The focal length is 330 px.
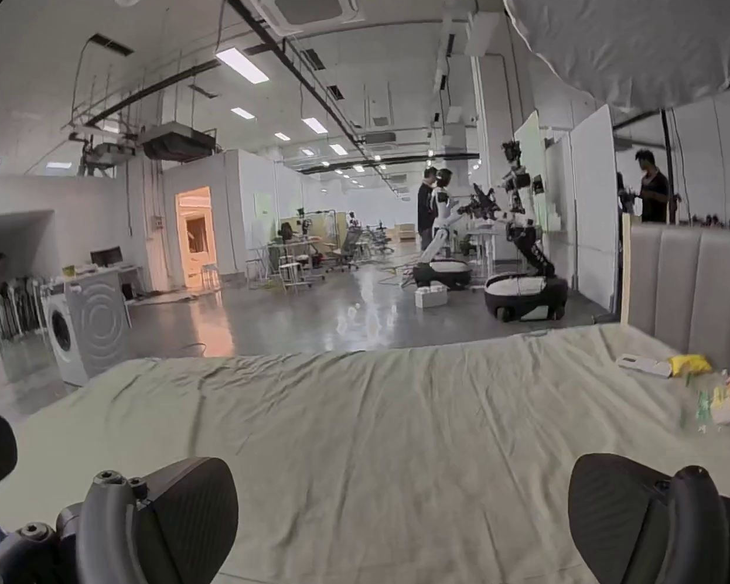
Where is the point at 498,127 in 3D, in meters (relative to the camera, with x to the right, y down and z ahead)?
(2.350, -3.033, 5.248)

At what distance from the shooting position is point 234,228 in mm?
6945

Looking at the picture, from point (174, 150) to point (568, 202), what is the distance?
7.26 meters

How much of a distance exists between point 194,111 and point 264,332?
5883 mm

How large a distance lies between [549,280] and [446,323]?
97.8cm

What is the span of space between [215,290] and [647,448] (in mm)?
6867

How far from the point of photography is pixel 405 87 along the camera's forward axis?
672.2 cm

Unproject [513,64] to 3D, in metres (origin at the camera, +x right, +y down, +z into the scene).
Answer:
(2.671, -4.391, 4.949)

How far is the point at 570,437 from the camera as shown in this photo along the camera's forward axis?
1.516ft

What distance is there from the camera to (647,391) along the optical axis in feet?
1.67

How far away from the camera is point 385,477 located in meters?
0.47

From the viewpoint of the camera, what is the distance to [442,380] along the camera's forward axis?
0.78 metres

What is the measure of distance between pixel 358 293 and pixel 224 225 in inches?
159.08

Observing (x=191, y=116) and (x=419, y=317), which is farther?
(x=191, y=116)

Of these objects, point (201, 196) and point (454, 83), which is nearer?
point (454, 83)

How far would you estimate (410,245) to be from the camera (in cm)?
690.7

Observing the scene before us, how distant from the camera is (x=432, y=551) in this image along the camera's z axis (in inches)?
12.45

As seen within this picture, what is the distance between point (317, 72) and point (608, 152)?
21.888ft

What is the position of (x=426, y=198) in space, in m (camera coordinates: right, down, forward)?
(0.811, -1.267, 4.309)

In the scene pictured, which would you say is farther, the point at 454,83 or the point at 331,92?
the point at 331,92

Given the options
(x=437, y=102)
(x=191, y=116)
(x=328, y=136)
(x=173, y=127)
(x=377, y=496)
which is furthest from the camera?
(x=328, y=136)

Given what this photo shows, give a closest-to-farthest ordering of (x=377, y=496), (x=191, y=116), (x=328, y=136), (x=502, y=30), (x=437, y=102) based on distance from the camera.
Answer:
(x=377, y=496) < (x=502, y=30) < (x=191, y=116) < (x=437, y=102) < (x=328, y=136)

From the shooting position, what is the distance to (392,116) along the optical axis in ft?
23.66
